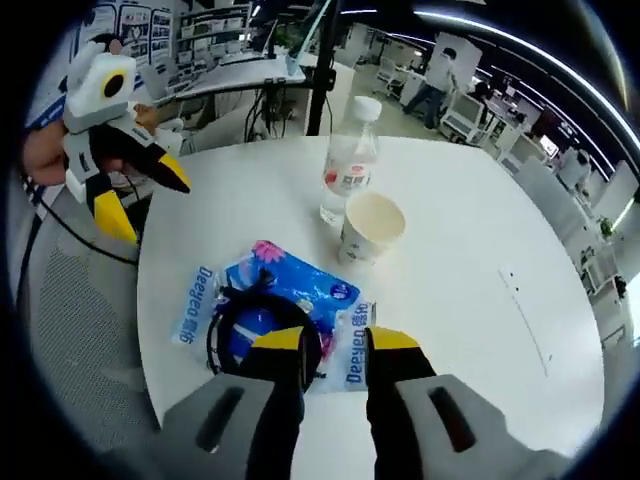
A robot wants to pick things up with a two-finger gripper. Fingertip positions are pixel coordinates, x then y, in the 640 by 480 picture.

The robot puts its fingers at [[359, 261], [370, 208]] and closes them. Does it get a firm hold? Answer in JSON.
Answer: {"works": false, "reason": "blocked"}

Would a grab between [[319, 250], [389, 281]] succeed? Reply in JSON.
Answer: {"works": false, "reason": "slips"}

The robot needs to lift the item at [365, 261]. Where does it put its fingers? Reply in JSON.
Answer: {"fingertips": [[328, 229], [400, 254]]}

